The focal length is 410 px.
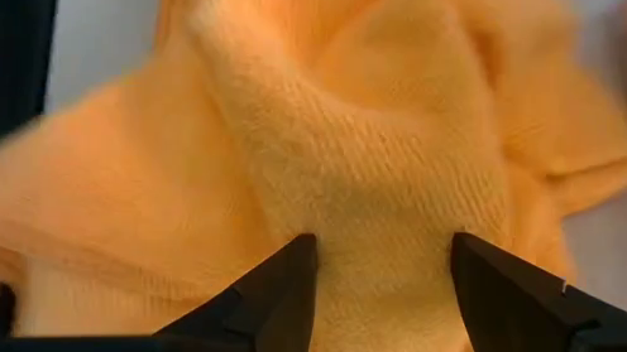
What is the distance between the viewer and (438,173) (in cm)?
9.8

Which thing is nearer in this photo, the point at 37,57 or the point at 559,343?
the point at 559,343

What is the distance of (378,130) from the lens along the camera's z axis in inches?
3.90

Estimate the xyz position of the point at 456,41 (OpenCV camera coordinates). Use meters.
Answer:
(0.037, -0.035, 0.103)

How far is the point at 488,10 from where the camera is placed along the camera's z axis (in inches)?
4.32

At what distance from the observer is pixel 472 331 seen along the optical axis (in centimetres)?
9.0

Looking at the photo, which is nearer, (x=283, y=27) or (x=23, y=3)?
(x=283, y=27)

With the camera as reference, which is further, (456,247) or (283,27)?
(283,27)

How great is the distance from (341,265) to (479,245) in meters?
0.035

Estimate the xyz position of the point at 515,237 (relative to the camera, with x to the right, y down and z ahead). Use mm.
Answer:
(56, 17, 108)

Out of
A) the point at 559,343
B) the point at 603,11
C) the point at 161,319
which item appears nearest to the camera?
the point at 559,343

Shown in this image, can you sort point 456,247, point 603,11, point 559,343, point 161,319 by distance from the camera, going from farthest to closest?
1. point 603,11
2. point 161,319
3. point 456,247
4. point 559,343

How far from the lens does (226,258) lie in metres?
0.118

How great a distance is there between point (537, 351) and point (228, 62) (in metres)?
0.094

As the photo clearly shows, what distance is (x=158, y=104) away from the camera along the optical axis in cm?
13.0

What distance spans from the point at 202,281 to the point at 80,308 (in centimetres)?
3.4

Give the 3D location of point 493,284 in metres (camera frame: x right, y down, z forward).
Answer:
(0.036, 0.022, 0.079)

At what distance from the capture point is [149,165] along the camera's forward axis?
0.125 m

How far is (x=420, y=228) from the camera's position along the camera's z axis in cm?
10.2

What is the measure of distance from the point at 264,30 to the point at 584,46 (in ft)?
0.389

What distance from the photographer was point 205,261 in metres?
0.119

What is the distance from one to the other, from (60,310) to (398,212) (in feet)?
0.317
